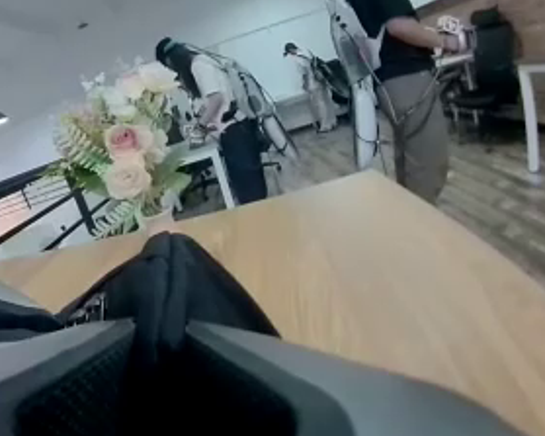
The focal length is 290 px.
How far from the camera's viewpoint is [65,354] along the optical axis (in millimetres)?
61

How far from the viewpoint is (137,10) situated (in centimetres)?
447.1

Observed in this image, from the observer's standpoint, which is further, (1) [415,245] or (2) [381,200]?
(2) [381,200]

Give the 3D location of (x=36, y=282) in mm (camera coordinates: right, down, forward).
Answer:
(-517, 169, 520)

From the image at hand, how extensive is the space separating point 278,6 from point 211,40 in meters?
1.42

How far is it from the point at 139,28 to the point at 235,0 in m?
1.97

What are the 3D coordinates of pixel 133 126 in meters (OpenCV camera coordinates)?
(-0.123, -0.084, 0.238)

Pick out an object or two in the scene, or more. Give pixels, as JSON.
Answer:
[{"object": "black bag fabric", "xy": [184, 272]}]

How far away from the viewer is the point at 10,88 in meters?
3.83

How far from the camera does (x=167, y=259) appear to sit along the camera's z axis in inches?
4.72

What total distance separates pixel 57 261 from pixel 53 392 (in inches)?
29.47

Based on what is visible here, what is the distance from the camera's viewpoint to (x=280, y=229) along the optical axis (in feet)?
1.79

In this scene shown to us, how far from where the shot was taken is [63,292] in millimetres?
464

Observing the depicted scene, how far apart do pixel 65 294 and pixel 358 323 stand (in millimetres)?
492

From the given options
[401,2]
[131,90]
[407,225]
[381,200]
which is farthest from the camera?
[401,2]

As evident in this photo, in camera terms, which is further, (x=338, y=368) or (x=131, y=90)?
(x=131, y=90)

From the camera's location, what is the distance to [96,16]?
4105 millimetres

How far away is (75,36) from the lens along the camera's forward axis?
4.18 m
